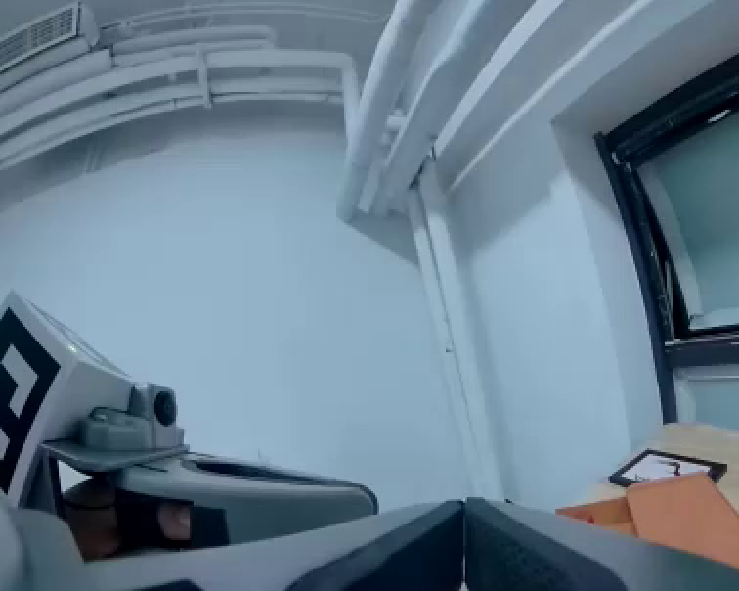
| depth to the box near x=696, y=527 | 14 centimetres |
| est. distance the box near x=696, y=527 to the surface at x=233, y=347 | 183 centimetres |
| the surface at x=233, y=347 camera range | 160 centimetres |
| the surface at x=667, y=449 depth estimate | 38 centimetres |
| the surface at x=331, y=249 ↔ the surface at x=507, y=304 distance | 107 centimetres |
| depth difference (the surface at x=329, y=245 farther than the surface at x=507, y=304) | 59 centimetres |
| the surface at x=577, y=89 distance to camera | 73 centimetres |
| depth at the surface at x=231, y=316 | 164 centimetres |
